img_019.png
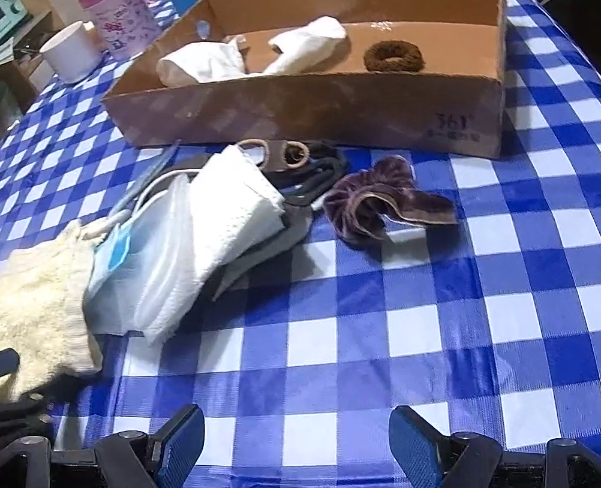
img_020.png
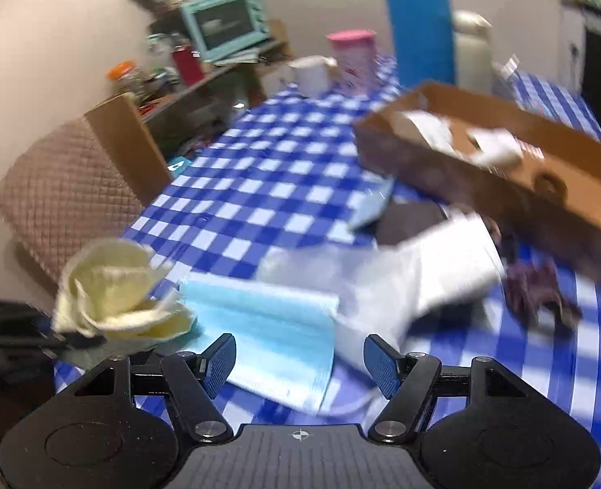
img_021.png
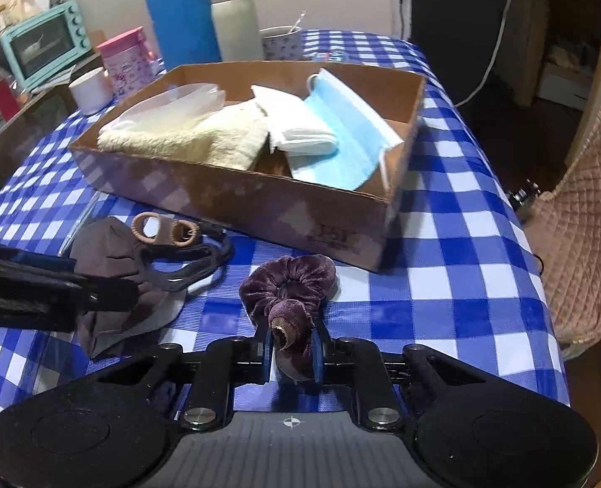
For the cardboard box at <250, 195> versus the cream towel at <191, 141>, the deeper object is the cream towel.
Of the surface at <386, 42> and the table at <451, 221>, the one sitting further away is the surface at <386, 42>.
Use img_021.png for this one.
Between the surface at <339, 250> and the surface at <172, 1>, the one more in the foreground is the surface at <339, 250>.
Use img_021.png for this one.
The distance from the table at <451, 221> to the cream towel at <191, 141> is 218mm.
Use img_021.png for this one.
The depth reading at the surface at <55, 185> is 344mm.
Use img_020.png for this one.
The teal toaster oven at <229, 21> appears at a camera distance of 1058mm.
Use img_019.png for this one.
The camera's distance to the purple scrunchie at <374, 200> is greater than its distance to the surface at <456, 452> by 147mm.
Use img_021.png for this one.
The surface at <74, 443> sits 38mm from the camera.
